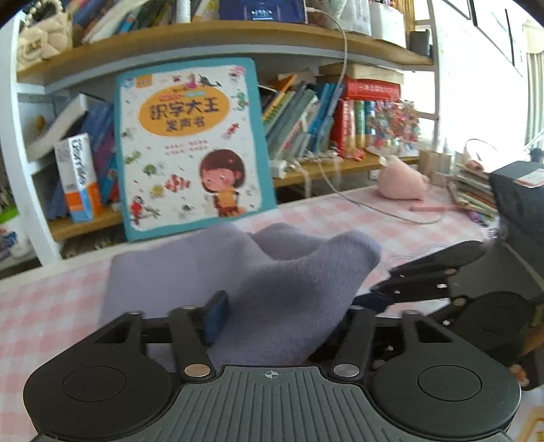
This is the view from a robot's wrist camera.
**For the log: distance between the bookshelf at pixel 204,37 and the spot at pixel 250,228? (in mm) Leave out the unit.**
342

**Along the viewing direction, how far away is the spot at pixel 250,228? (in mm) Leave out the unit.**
366

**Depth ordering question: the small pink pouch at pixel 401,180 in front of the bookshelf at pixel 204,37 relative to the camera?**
No

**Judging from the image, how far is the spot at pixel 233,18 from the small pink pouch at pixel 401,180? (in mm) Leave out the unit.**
420

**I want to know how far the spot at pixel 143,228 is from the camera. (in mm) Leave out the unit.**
353

